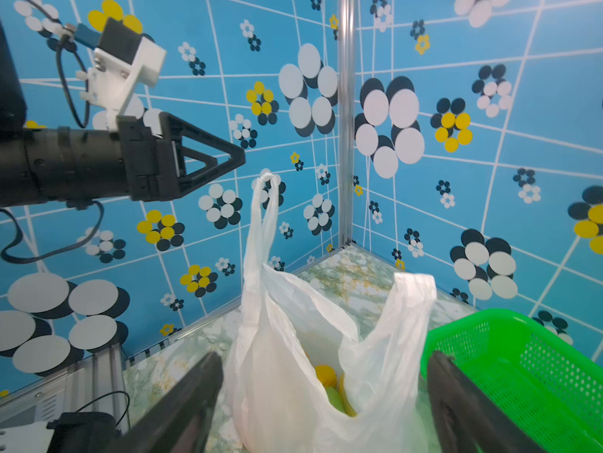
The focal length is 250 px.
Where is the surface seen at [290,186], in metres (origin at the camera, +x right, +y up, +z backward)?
(-0.028, 0.117, -0.780)

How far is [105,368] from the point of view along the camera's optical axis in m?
0.585

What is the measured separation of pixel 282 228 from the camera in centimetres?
81.5

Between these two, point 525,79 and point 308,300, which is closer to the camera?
point 308,300

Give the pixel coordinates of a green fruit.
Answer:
(335, 395)

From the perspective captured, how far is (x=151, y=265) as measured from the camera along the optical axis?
2.055 ft

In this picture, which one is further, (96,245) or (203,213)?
(203,213)

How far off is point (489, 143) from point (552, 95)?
0.123 m

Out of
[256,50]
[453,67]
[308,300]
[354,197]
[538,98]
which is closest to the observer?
[308,300]

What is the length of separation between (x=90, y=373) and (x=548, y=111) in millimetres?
1032

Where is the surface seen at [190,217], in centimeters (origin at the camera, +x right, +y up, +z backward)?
(-26.4, 2.1, -64.2)

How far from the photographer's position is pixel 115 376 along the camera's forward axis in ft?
1.858

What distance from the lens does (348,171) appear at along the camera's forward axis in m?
0.867

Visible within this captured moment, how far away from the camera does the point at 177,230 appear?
63.3 cm

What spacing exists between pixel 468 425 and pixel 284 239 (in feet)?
2.530

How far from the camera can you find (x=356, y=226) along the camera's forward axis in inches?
36.89

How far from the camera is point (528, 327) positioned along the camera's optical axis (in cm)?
44.6

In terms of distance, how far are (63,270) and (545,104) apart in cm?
96.7
